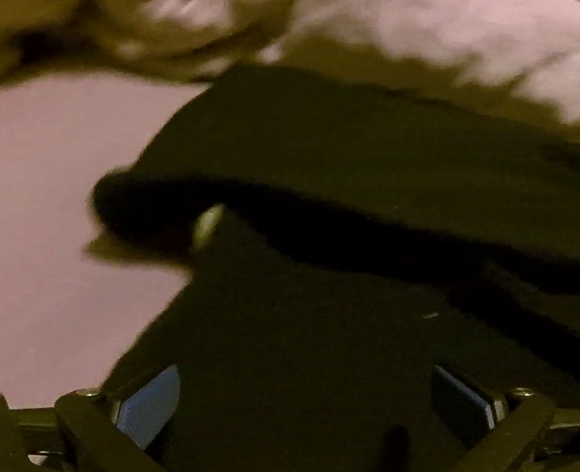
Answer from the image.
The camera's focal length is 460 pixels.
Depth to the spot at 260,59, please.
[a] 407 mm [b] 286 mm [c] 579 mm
a
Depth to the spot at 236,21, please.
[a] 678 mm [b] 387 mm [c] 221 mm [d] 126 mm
b
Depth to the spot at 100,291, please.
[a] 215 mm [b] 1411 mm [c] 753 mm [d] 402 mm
a
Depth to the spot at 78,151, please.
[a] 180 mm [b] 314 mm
b
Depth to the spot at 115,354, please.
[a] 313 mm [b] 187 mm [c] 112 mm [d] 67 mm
b
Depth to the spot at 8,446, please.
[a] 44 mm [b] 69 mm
b
